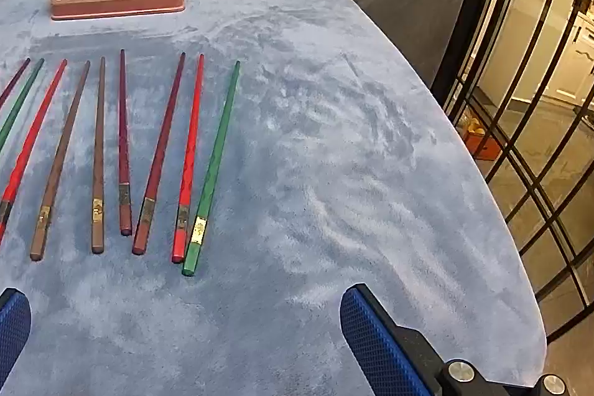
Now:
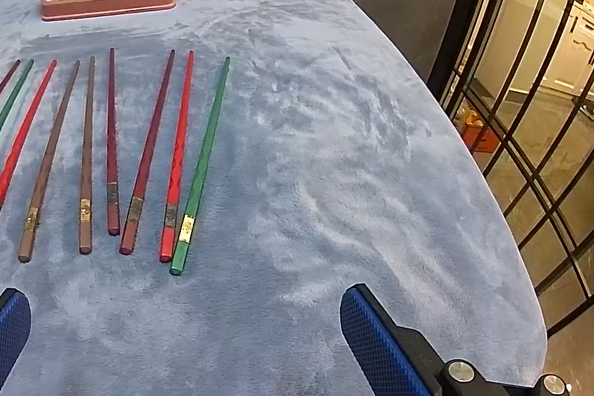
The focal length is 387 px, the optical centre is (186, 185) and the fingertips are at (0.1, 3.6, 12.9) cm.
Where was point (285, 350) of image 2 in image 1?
[293, 352]
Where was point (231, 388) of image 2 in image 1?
[240, 388]
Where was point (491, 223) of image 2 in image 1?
[493, 230]
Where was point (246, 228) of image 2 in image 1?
[256, 231]
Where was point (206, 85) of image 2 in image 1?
[216, 89]
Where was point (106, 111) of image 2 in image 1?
[117, 111]
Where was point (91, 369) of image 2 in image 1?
[101, 368]
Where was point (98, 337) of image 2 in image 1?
[110, 337]
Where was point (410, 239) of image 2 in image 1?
[415, 244]
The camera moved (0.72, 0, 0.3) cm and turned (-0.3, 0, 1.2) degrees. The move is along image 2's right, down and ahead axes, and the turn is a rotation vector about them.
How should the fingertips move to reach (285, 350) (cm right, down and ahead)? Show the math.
Match in image 1: (293, 352)
Lens distortion: too large to triangulate
Estimated depth ≈ 18.4 cm
Right of the camera ≈ 5.2 cm
Down from the camera ≈ 8.6 cm
Offset = (right, down, depth) - fingertips = (5.2, 8.6, 18.4) - (0.1, 3.6, 12.9) = (5.1, 5.0, 5.5) cm
Is that point where the fingertips would close? no
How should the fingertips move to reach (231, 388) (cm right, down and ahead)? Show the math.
Match in image 1: (240, 388)
Lens distortion: too large to triangulate
Estimated depth ≈ 17.3 cm
Right of the camera ≈ 2.2 cm
Down from the camera ≈ 10.1 cm
Offset = (right, down, depth) - fingertips = (2.2, 10.1, 17.3) - (0.1, 3.6, 12.9) = (2.1, 6.5, 4.4) cm
Is that point where the fingertips would close? no
